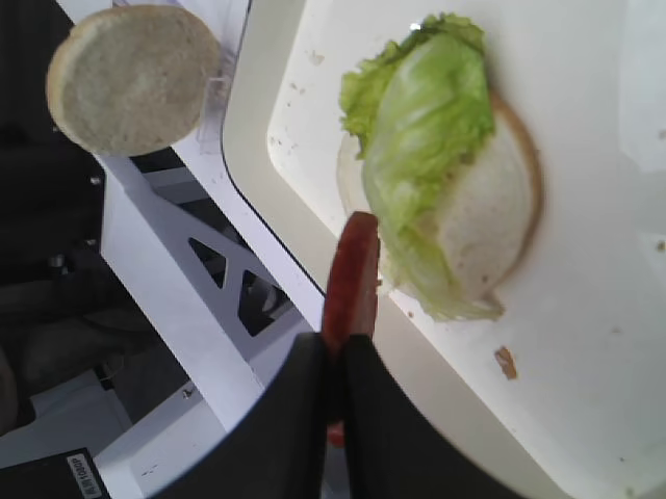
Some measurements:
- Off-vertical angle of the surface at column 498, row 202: 87°
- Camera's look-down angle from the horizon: 40°
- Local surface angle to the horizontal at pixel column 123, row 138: 90°
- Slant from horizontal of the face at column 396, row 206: 10°
